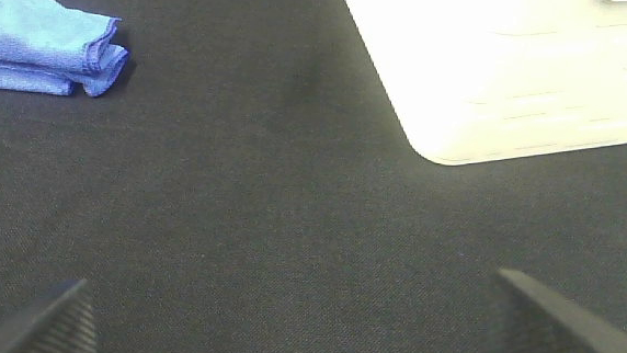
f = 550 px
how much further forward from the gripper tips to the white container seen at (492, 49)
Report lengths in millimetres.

Around 258 millimetres forward.

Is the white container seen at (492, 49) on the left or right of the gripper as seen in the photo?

Hmm, right.

